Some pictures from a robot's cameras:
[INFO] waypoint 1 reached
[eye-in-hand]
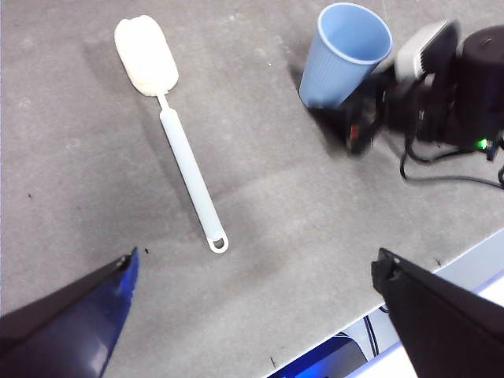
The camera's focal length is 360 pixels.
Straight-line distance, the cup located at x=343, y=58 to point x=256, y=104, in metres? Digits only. 0.124
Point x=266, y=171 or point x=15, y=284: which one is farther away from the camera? point x=266, y=171
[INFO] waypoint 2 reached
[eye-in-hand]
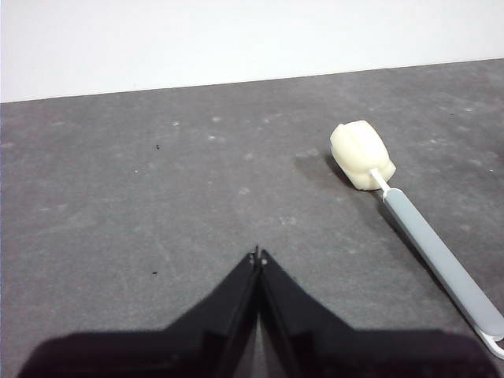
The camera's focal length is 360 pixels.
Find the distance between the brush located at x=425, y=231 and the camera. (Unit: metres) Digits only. 0.295
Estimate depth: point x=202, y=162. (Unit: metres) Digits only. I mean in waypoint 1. 0.399
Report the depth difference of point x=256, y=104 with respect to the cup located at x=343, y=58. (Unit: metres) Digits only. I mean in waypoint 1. 0.082
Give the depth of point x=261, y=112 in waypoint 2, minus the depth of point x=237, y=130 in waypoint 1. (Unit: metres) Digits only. 0.164
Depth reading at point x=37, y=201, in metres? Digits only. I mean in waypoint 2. 0.381
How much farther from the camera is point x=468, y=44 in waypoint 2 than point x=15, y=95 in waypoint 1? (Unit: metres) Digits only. 0.416
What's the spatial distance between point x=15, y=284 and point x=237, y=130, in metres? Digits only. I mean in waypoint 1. 0.266
